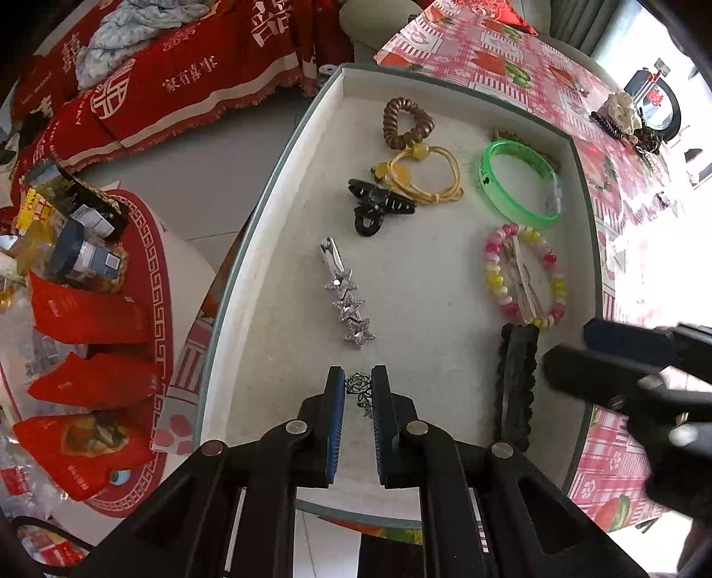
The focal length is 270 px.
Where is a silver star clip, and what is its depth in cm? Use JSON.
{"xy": [359, 334], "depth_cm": 14.5}
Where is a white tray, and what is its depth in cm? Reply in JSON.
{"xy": [436, 322], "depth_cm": 14.9}
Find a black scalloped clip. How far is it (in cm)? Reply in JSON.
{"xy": [377, 201], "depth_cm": 14.6}
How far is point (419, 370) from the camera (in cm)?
14.4
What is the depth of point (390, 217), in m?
0.16
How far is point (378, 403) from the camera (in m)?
0.10
